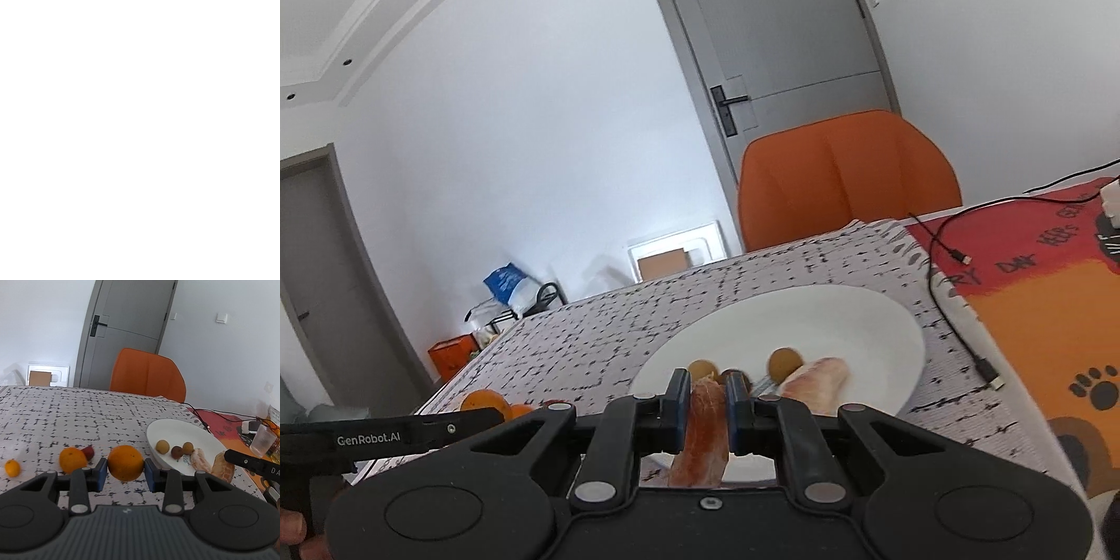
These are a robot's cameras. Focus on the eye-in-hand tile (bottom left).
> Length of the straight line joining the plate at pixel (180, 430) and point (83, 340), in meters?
1.471 meters
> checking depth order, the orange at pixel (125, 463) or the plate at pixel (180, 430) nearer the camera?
the orange
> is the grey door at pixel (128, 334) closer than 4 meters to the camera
yes
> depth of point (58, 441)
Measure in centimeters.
25.5 centimeters
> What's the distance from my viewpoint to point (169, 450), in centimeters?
30.9 centimeters
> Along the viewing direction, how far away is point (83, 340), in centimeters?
140.2 centimeters
